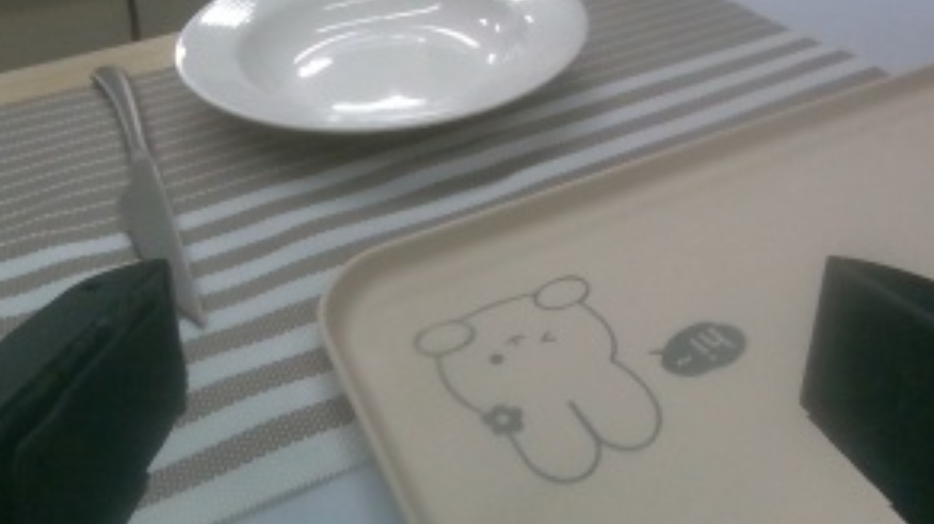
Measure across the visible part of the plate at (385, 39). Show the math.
Real span: about 20.4 cm
Opposite edges: (176, 52), (588, 28)
Span in pixels = sqrt((588 - 176)^2 + (52 - 28)^2) = 413 px
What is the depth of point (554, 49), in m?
0.328
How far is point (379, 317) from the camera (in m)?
0.242
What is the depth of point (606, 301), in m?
0.244
